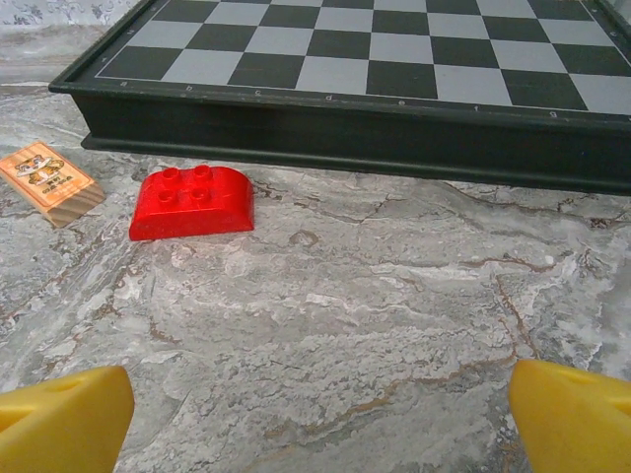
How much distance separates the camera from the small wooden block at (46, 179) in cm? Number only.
20.7
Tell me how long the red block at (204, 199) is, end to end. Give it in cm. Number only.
5.9
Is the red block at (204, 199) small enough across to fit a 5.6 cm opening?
yes
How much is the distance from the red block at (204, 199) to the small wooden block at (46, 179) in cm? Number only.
9.4
